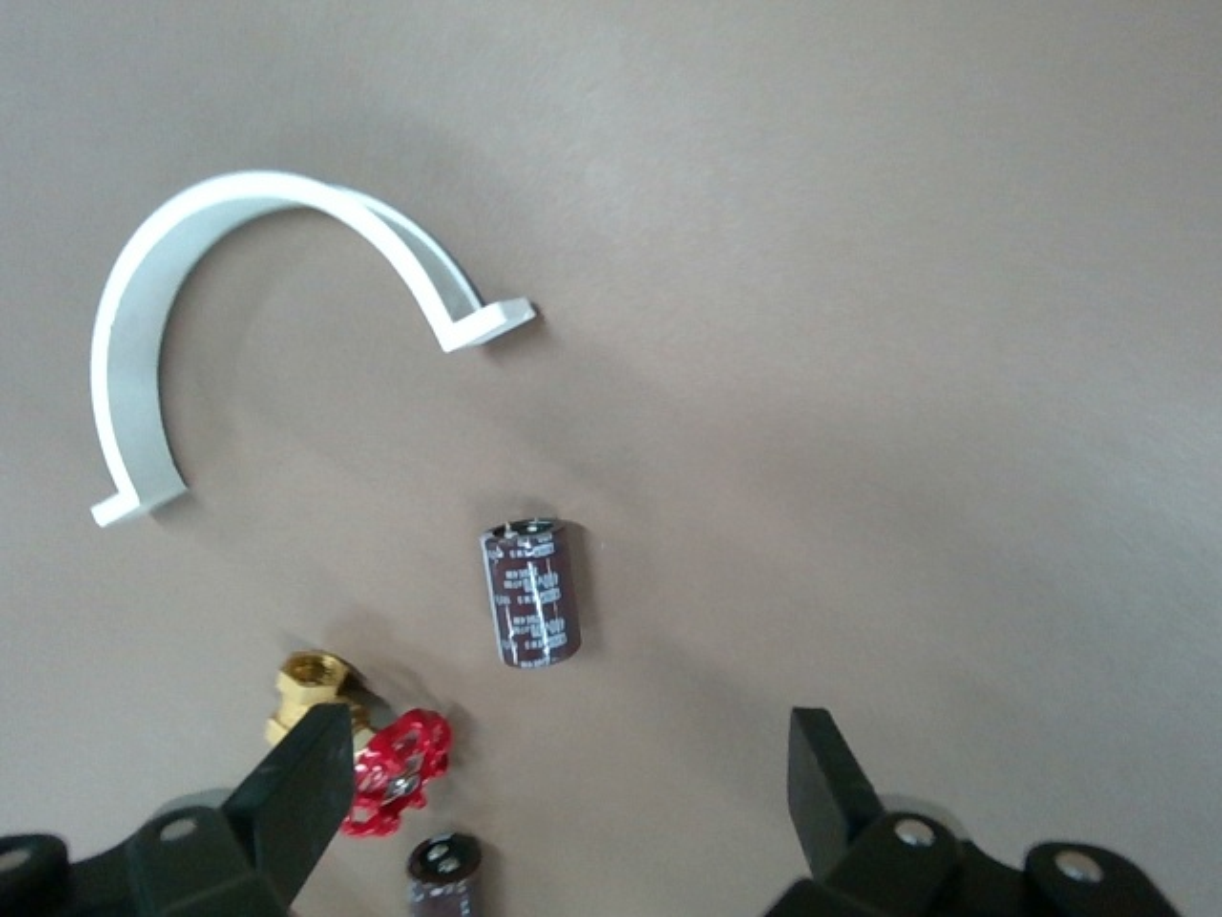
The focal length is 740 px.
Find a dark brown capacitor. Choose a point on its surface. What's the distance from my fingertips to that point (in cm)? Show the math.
Where the fingertips would meet: pixel (570, 746), depth ≈ 16.4 cm
Dark brown capacitor: pixel (527, 568), depth ≈ 25.1 cm
Forward = object depth - fingertip depth = 25.1 - 16.4 = 8.7 cm
Right of the fingertips ≈ -2.0 cm
Down from the fingertips ≈ -2.8 cm
Straight-line distance = √(forward² + right² + down²) = √(8.7² + (-2.0)² + (-2.8)²) = 9.4 cm
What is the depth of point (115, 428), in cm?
28.5
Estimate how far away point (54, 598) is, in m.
0.343
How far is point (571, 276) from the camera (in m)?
0.254
